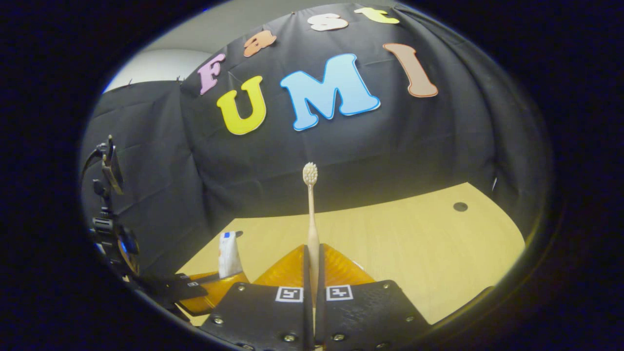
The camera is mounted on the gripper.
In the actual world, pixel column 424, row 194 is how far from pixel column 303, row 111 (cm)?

Around 58.7 centimeters

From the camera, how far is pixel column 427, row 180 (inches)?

Around 19.4 inches

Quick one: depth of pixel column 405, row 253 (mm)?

Around 274 millimeters

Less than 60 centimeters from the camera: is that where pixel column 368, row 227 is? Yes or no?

Yes

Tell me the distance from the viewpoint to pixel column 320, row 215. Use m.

Around 0.570 meters

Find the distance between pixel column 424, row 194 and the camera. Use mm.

Around 470 millimeters

